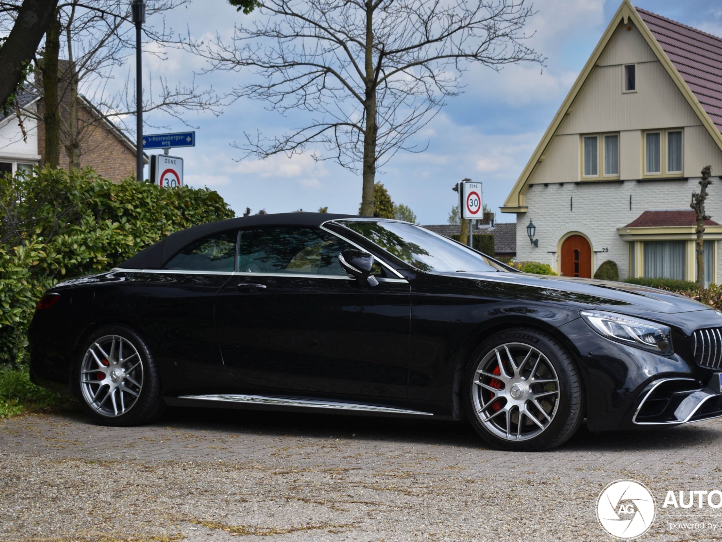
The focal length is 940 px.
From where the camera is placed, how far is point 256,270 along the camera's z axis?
7006 millimetres

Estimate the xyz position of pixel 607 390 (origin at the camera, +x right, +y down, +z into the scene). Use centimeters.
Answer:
(152, 74, 577)

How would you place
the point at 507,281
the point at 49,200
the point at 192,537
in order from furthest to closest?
the point at 49,200 → the point at 507,281 → the point at 192,537

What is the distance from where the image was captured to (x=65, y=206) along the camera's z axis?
10.1m

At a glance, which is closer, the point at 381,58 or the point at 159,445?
the point at 159,445

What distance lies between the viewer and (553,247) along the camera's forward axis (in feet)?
110

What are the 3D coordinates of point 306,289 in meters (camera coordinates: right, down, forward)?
(-0.39, 0.13, 6.68)

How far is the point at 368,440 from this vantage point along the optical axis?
6.54m

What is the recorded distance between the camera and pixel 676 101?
3044cm

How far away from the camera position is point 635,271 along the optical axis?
1250 inches

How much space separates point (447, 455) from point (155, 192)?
19.8ft

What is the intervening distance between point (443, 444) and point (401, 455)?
50cm

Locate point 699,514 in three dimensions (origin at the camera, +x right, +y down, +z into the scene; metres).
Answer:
(1.59, 1.14, 4.38)

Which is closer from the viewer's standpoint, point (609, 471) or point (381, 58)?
point (609, 471)

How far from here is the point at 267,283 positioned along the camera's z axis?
22.5ft

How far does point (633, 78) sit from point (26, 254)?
2658 cm

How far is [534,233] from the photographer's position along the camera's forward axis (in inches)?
1335

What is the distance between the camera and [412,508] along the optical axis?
4.58m

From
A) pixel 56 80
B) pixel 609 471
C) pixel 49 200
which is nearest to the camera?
pixel 609 471

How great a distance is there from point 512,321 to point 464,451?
0.90 metres

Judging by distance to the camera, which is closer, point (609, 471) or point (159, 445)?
point (609, 471)

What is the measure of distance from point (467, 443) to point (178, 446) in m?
1.96

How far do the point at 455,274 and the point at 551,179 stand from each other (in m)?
27.9
